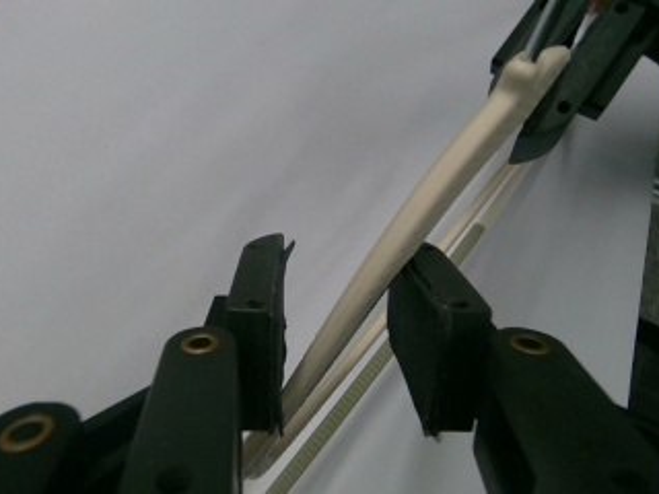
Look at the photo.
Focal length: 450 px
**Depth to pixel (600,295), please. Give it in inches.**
9.2

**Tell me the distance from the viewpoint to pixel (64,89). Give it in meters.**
0.288

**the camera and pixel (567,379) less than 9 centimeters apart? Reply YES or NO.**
YES

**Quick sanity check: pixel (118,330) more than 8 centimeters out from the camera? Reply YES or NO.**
YES

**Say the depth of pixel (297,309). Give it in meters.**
0.214

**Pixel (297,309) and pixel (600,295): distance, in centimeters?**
15.1

